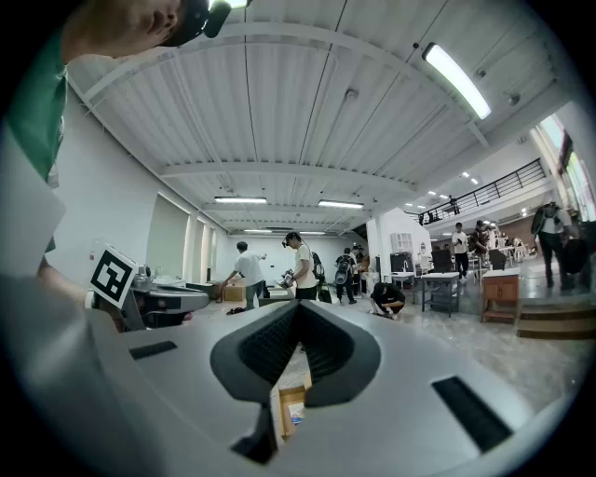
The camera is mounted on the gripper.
<question>Identify whichever of point (399, 275) and point (211, 235) lies farther from the camera.
A. point (399, 275) B. point (211, 235)</question>
<answer>B</answer>
<question>Depth reading at point (252, 175)?
A. 9 ft B. 4 ft C. 6 ft</question>
<answer>A</answer>
<question>If I'm looking through this camera, how far away is point (396, 262)?
A. 12 ft B. 4 ft C. 23 ft D. 7 ft</question>
<answer>A</answer>
<question>distance camera point (237, 156)
A. 7 ft B. 2 ft C. 13 ft D. 4 ft</question>
<answer>A</answer>
